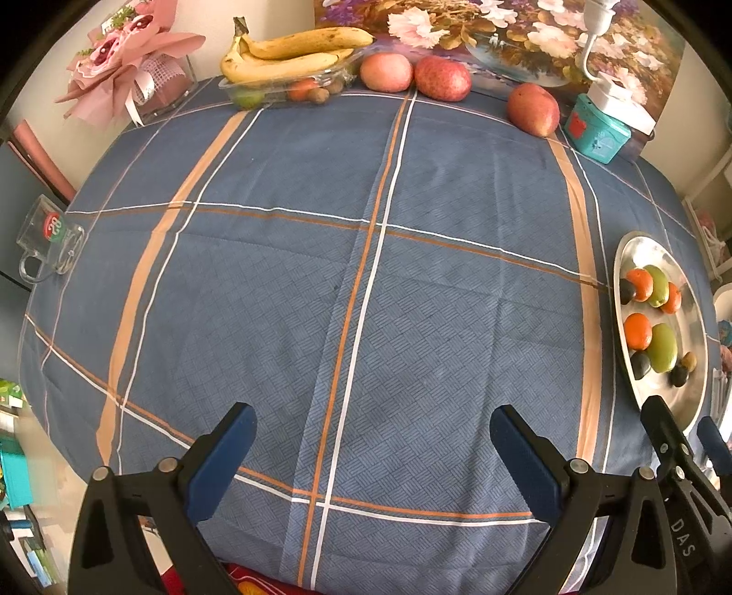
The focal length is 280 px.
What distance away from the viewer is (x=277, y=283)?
8.24 inches

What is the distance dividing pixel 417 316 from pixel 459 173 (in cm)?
16.0

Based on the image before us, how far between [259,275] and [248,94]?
0.942 ft

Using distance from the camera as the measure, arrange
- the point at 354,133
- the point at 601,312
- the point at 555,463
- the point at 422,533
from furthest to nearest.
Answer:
the point at 354,133 → the point at 601,312 → the point at 422,533 → the point at 555,463

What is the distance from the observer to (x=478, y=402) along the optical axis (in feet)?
0.597

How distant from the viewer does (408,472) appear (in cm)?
16.8

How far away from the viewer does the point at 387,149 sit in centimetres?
25.3

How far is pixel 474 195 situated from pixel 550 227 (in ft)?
0.273

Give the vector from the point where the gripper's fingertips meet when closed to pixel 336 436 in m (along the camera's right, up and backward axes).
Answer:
(-0.022, -0.042, -0.045)

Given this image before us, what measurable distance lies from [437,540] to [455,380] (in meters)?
0.120

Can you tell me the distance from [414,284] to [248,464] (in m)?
0.181

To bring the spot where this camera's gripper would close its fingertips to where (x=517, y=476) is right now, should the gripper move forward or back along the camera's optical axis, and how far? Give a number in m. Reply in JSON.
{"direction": "back", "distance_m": 0.053}

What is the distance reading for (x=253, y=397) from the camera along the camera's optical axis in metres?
0.183

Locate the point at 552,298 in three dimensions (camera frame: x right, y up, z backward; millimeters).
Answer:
(158, 19, -205)

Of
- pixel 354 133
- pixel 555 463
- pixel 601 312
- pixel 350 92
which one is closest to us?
pixel 555 463

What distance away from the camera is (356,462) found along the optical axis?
170 millimetres

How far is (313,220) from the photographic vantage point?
8.91 inches

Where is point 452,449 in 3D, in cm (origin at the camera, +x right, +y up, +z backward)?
(5.6, -8.7, -17.2)

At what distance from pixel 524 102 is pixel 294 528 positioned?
0.498 meters

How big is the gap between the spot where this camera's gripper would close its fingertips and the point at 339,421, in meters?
0.062

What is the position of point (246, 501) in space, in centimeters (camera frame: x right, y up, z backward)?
(-8.9, -13.1, -15.8)

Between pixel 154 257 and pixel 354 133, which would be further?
pixel 354 133

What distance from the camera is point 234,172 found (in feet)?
0.817

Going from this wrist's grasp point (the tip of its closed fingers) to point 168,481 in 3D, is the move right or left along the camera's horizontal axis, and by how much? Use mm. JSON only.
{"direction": "left", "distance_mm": 55}

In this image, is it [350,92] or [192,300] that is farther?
[350,92]

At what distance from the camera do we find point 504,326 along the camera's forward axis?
7.81 inches

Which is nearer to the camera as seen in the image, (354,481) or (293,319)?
(354,481)
